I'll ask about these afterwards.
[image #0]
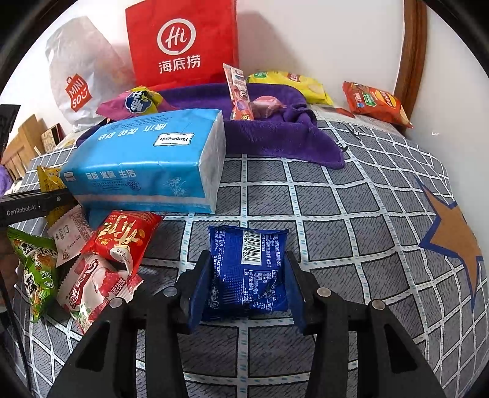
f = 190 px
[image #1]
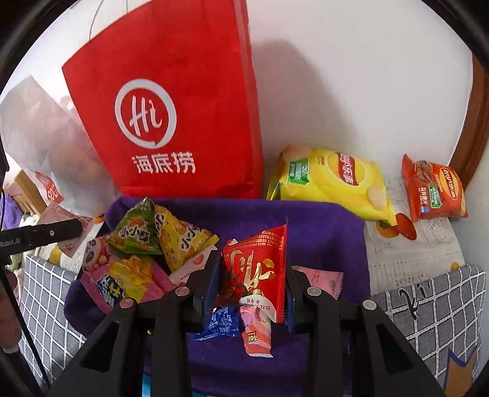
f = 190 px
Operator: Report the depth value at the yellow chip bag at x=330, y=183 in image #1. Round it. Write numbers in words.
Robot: nine inches
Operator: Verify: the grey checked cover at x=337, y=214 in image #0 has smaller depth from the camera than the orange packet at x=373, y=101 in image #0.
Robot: yes
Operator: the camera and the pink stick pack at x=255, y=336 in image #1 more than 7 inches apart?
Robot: no
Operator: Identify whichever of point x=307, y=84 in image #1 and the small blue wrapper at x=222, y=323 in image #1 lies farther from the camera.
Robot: point x=307, y=84 in image #1
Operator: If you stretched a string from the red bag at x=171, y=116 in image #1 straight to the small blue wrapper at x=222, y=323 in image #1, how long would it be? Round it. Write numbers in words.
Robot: eight inches
